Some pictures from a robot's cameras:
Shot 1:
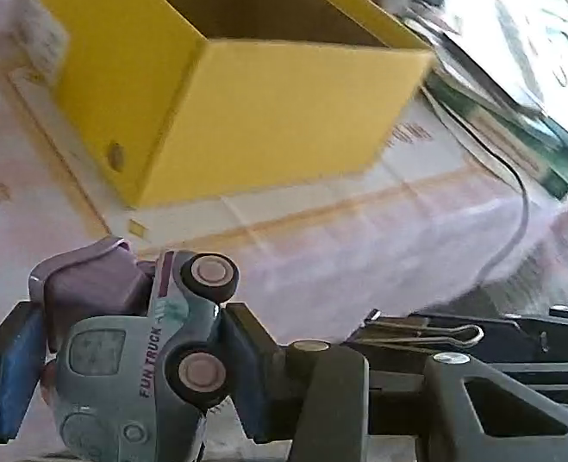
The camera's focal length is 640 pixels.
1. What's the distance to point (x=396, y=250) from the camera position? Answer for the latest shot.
Approximately 51.8 centimetres.
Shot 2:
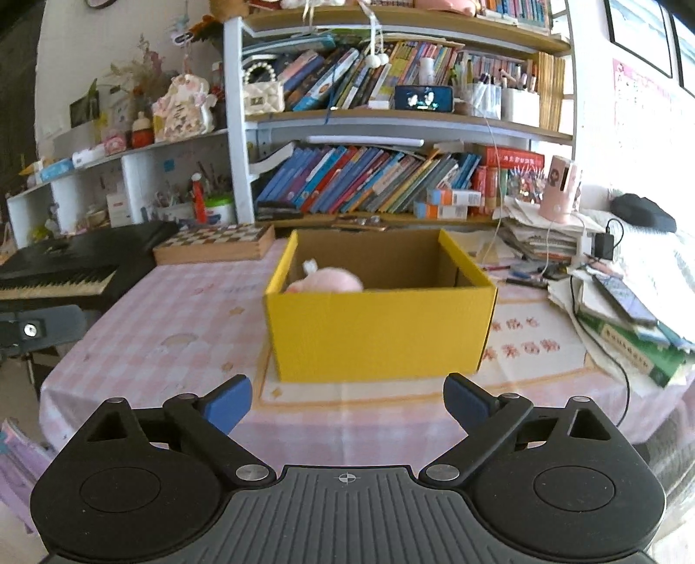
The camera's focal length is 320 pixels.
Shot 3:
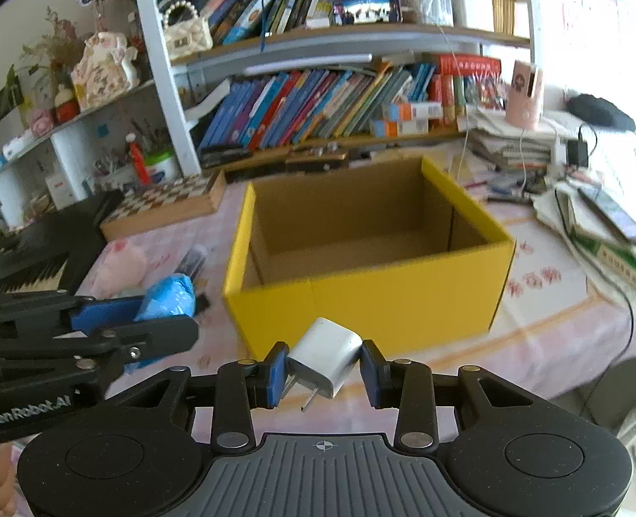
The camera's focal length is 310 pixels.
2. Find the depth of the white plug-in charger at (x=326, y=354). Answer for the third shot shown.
The camera is 13.0 centimetres from the white plug-in charger at (x=326, y=354).
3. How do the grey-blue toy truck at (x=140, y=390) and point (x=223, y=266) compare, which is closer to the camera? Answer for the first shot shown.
The grey-blue toy truck at (x=140, y=390) is closest.
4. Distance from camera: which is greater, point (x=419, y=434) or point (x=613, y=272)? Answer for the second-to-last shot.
Point (x=613, y=272) is deeper.
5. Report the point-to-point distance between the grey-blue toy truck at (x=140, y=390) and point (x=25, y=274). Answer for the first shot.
About 19.9 centimetres, straight-line.
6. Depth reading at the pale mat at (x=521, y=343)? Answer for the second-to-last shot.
The camera is 41.6 centimetres from the pale mat at (x=521, y=343).
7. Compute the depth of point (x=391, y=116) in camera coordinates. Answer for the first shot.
The camera is 49.9 centimetres from point (x=391, y=116).
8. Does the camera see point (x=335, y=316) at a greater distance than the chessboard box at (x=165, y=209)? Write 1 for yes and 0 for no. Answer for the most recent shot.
0
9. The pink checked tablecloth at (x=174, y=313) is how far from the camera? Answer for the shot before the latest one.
The depth is 50.6 centimetres.
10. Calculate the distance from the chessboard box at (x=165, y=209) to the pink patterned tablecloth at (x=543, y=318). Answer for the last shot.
Approximately 66.2 centimetres.
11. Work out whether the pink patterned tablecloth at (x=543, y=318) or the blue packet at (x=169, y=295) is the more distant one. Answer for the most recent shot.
The farther one is the pink patterned tablecloth.
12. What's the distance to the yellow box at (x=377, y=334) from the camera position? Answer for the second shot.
It's 33.0 centimetres away.
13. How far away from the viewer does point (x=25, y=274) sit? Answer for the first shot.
Looks like 30.2 centimetres.
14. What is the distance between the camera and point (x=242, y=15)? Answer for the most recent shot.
Estimated at 53.6 centimetres.
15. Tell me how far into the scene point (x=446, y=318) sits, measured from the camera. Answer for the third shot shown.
It's about 26.7 centimetres away.
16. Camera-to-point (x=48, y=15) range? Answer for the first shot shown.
It's 40.8 centimetres away.
